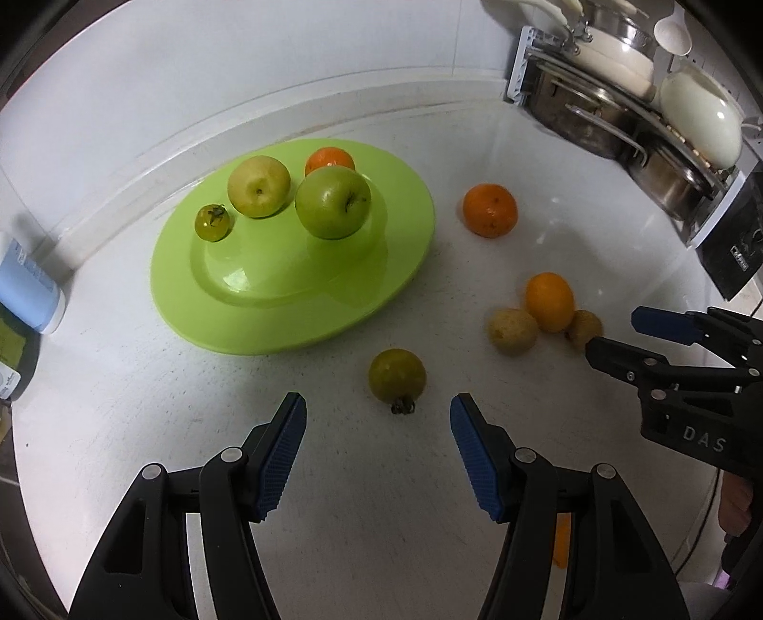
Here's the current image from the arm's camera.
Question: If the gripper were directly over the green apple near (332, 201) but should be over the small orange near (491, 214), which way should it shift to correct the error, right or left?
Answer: right

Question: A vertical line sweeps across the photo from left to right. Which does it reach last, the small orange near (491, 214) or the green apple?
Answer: the small orange

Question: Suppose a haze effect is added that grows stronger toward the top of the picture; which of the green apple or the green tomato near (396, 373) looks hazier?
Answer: the green apple

